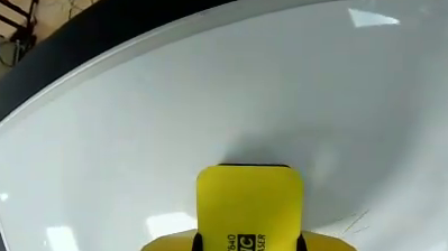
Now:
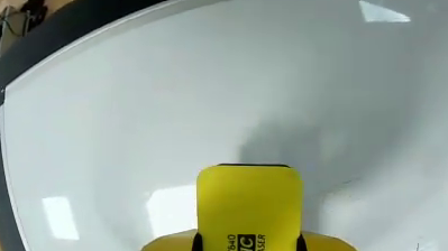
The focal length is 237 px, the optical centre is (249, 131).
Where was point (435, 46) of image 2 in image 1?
[431, 49]
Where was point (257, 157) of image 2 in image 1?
hidden
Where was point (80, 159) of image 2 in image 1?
[73, 197]
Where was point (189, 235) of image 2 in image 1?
on the gripper
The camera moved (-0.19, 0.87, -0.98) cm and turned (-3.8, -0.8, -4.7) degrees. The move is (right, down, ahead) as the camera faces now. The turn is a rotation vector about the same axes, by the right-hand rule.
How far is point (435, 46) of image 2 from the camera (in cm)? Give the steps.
In image 1: (431, 49)
Lens distortion: too large to triangulate
Depth by eye ~ 14.5 cm
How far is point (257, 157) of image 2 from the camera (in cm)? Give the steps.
In image 1: hidden, so can't triangulate
Depth by eye ~ 15.6 cm
